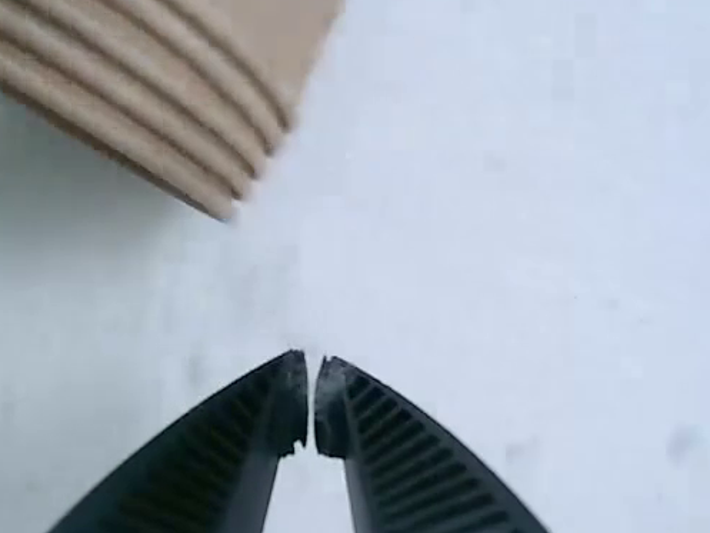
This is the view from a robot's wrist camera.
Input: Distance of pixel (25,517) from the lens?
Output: 18.0 cm
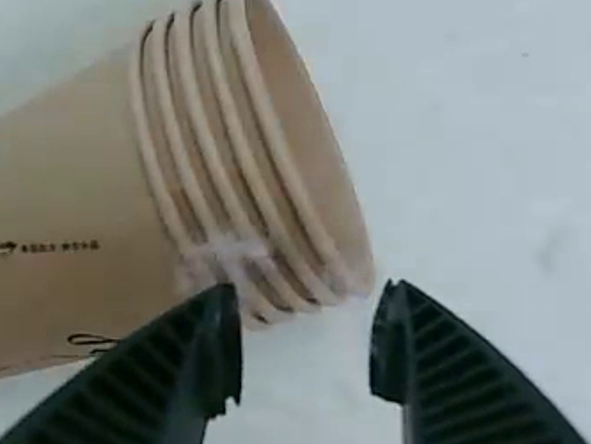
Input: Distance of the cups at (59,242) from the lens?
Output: 15.5 cm
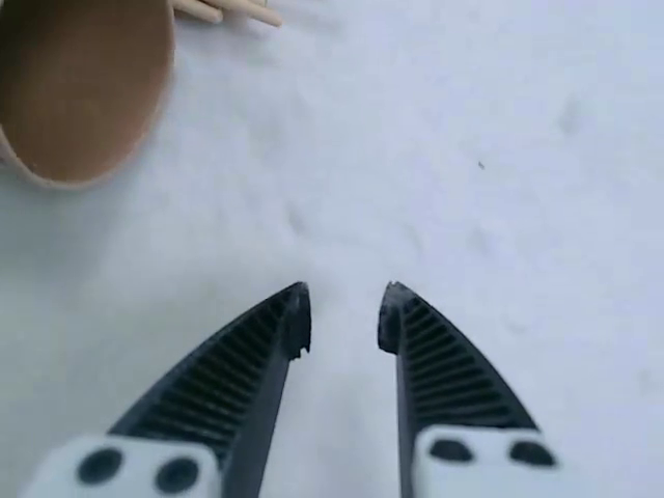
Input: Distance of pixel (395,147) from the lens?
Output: 17.7 cm
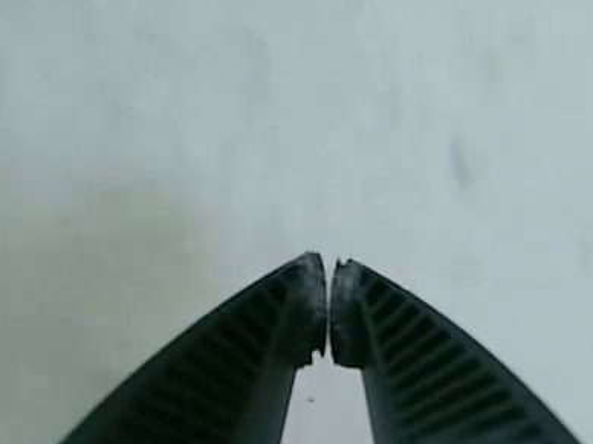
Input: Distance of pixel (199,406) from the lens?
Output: 10.0 cm
